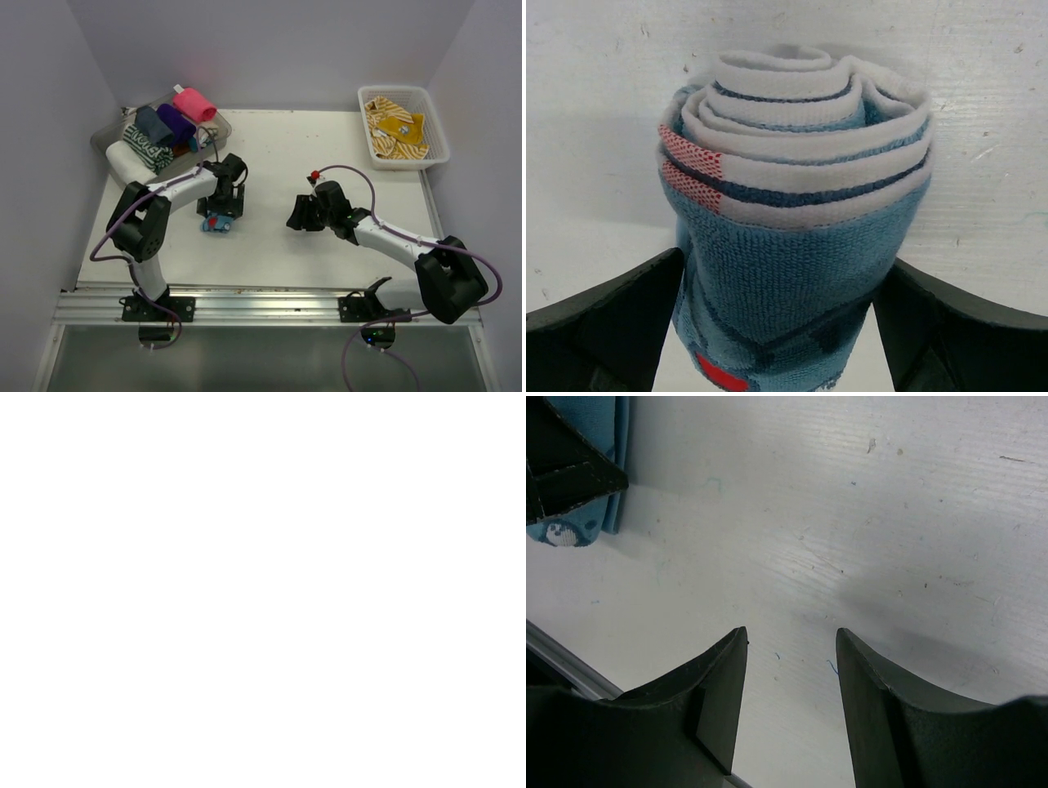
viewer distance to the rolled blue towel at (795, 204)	3.3 inches
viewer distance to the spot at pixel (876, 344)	8.2 inches
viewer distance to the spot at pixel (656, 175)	5.8 inches
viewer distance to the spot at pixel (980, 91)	4.6 inches
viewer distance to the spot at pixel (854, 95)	3.7 inches
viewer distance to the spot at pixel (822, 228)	3.3 inches
